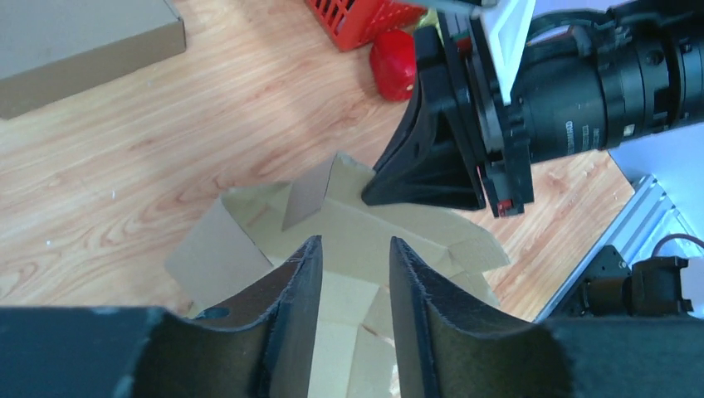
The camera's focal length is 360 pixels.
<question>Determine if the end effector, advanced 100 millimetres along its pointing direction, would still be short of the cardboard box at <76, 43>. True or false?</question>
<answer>true</answer>
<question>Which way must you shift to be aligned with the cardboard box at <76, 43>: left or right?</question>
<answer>left</answer>
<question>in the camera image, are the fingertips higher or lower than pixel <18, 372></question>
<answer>higher</answer>
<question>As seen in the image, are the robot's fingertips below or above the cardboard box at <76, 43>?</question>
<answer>below</answer>
